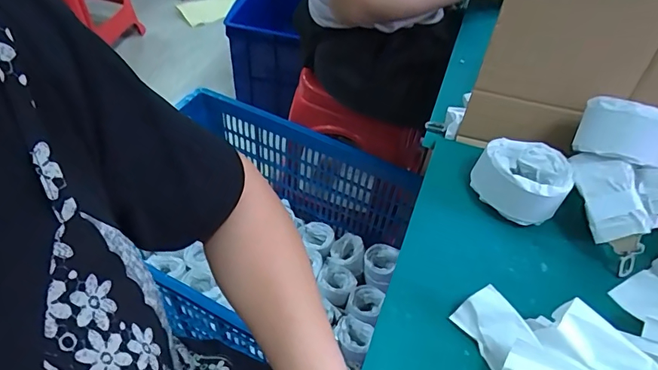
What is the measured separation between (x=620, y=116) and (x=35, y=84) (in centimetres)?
48.5

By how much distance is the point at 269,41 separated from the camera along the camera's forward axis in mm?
1517

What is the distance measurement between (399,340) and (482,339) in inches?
2.90

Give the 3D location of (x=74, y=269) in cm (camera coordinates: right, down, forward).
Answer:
(-11.7, 3.9, 19.9)

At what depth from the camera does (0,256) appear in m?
0.174

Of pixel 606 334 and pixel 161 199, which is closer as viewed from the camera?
pixel 161 199

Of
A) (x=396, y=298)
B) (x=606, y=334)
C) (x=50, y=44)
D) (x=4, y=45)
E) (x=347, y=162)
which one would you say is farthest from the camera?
(x=347, y=162)

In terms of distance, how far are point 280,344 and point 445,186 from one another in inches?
11.69

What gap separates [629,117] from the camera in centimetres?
43.9

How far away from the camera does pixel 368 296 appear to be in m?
1.124

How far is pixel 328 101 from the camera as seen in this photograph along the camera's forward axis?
1060mm

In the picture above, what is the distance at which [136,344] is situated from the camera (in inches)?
8.94

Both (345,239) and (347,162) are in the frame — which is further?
(345,239)

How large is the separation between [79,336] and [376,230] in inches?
39.79

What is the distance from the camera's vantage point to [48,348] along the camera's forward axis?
190 mm

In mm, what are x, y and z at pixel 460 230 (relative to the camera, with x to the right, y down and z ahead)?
(145, 51, 489)

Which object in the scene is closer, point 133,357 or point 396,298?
point 133,357

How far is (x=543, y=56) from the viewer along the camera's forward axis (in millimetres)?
690

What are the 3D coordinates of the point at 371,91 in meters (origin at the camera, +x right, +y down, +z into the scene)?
(0.084, -0.185, 0.889)

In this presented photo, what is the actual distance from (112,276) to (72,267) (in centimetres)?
2.5

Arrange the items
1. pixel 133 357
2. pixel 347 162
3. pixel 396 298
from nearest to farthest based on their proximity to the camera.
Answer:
pixel 133 357 < pixel 396 298 < pixel 347 162

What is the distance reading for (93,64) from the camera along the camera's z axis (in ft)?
0.746

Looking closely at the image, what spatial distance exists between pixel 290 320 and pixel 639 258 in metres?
0.395
